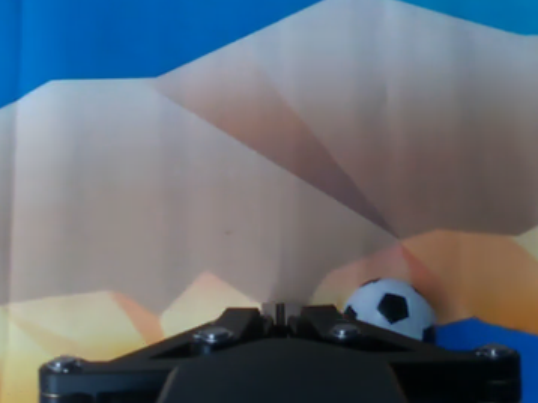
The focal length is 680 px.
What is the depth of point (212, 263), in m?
0.274
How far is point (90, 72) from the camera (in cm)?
28.0
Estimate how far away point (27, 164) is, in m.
0.277
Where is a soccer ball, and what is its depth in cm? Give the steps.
Position in the image: (386, 304)
Endpoints: (355, 293), (434, 318)
Apparent span = sqrt((434 - 355)^2 + (318 - 293)^2) = 83 px
Physical span: about 3.0 cm
Depth = focal length * physical span / apparent span = 680 * 3.0 / 83 = 24.6 cm
